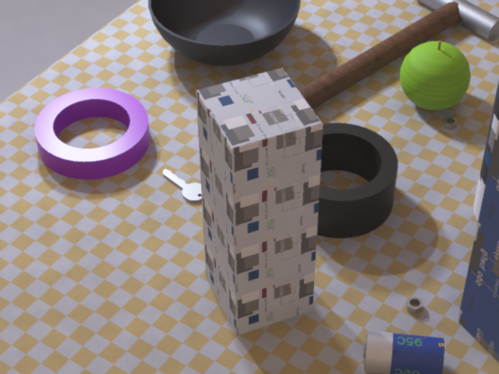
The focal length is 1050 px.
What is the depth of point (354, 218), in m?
0.942
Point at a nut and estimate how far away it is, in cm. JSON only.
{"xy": [450, 123], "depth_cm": 106.2}
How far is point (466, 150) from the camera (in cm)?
104.3
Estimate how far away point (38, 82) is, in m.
1.125
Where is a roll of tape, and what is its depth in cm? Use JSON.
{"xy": [364, 163], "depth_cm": 100.2}
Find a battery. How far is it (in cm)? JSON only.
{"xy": [403, 354], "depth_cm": 82.7}
